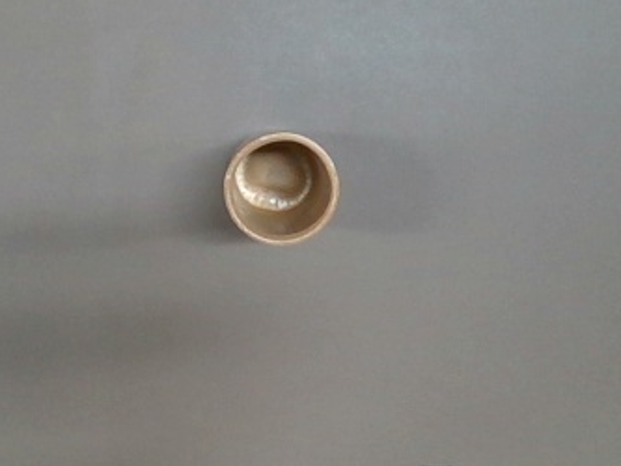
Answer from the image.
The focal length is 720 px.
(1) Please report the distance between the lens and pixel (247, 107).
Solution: Close to 61.9 centimetres.
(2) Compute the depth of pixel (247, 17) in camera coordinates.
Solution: About 60.4 centimetres.
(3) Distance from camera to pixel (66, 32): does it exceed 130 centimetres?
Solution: No
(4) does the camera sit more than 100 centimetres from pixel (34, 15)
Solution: No
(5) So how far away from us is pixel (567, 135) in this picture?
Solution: Its depth is about 64.6 centimetres.
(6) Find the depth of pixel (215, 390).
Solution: Roughly 66.6 centimetres.
